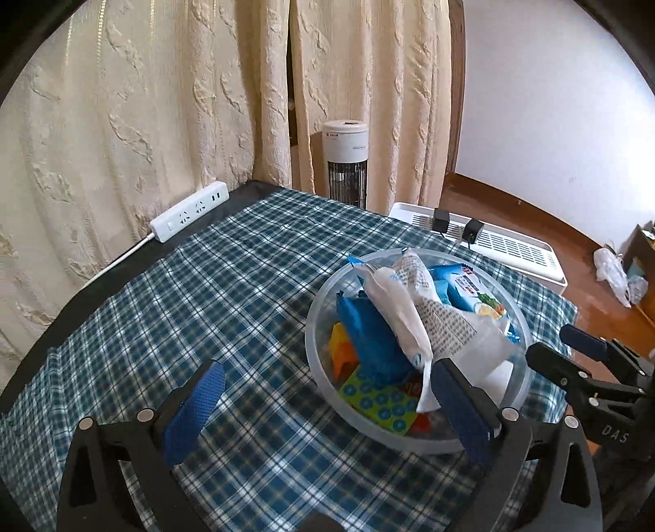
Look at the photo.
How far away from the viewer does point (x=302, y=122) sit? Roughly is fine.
Around 0.50 m.

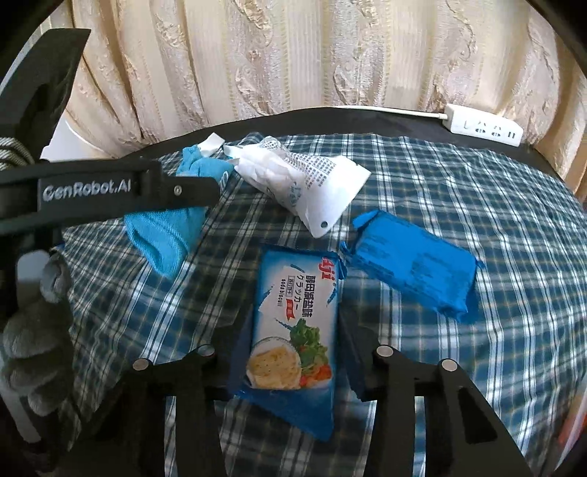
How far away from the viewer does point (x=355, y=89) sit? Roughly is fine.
Around 0.29 m.

